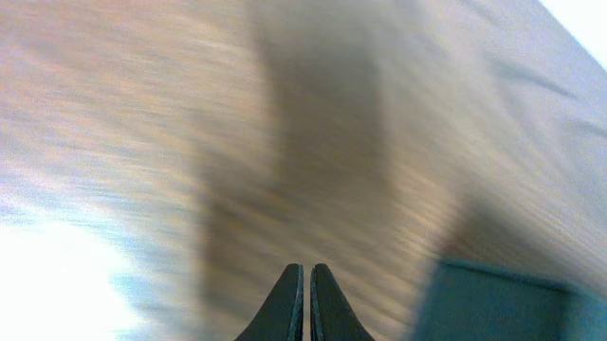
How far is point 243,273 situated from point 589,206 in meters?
0.308

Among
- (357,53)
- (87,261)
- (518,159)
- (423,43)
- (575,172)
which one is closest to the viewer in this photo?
(87,261)

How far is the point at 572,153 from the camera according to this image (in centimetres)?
26.8

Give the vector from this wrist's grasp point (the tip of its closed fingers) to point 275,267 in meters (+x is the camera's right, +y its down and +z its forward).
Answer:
(-0.014, 0.015, 0.061)

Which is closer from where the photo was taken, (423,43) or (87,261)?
(87,261)

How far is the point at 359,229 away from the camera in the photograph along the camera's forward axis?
0.177 m

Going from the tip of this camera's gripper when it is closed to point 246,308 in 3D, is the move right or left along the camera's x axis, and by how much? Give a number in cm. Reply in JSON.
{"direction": "left", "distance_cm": 2.8}

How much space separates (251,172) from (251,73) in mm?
52

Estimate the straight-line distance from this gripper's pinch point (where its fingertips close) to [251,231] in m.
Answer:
0.063

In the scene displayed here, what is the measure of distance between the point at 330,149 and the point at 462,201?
4.17 inches

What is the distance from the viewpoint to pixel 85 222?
126 millimetres

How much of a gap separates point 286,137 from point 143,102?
70 millimetres

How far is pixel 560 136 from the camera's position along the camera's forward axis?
26.3 centimetres

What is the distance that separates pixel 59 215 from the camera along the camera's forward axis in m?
0.123

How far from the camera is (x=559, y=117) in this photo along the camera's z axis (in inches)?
10.44

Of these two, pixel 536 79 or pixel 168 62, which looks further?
pixel 536 79

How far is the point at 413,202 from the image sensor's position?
0.194 meters

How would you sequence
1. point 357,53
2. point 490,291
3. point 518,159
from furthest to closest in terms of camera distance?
1. point 518,159
2. point 357,53
3. point 490,291

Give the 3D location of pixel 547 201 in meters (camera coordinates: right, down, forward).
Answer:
(0.197, 0.025, 0.249)

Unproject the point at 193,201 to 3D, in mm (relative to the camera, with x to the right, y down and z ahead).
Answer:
(-52, 14, 144)

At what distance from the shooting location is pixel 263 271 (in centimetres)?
15.4

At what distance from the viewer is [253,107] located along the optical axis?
0.159 meters

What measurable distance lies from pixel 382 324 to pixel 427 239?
2.32 inches

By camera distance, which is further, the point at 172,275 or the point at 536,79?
the point at 536,79

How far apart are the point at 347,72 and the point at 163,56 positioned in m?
0.100

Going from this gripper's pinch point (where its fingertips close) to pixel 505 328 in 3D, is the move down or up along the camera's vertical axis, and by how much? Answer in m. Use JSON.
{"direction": "down", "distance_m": 0.040}

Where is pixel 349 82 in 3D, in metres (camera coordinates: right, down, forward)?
(0.026, -0.052, 0.183)
